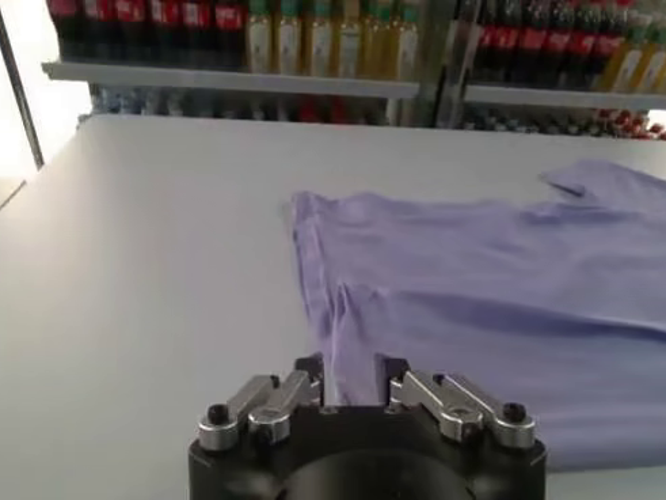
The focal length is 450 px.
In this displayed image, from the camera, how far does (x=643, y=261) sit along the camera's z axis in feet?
1.365

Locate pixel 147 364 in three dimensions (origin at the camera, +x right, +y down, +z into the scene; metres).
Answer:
(-0.114, 0.070, 0.271)

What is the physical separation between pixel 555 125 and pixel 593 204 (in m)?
1.080

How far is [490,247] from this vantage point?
1.345 feet

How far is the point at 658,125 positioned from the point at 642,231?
4.344ft

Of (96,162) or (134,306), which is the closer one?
(134,306)

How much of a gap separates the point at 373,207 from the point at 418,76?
0.825 meters

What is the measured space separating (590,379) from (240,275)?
25.8cm

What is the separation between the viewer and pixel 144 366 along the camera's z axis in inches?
10.61

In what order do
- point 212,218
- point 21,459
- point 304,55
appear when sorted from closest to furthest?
1. point 21,459
2. point 212,218
3. point 304,55

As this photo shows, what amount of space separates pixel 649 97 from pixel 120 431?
1.512 m

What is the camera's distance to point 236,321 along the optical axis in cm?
30.9

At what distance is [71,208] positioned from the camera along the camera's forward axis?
1.312ft

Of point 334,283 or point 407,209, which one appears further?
point 407,209

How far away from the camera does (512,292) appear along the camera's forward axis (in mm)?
356

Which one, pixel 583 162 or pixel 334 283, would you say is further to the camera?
pixel 583 162

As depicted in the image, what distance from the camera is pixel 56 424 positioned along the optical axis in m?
0.232

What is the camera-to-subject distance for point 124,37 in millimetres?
1007

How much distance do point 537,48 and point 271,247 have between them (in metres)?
1.093

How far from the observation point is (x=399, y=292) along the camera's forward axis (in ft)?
1.088

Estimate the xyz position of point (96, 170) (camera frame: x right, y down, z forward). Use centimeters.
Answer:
(-24.6, -8.3, 46.0)

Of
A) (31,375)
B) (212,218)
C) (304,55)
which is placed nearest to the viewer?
(31,375)

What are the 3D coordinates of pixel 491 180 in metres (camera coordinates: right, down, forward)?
(0.190, -0.083, 0.540)
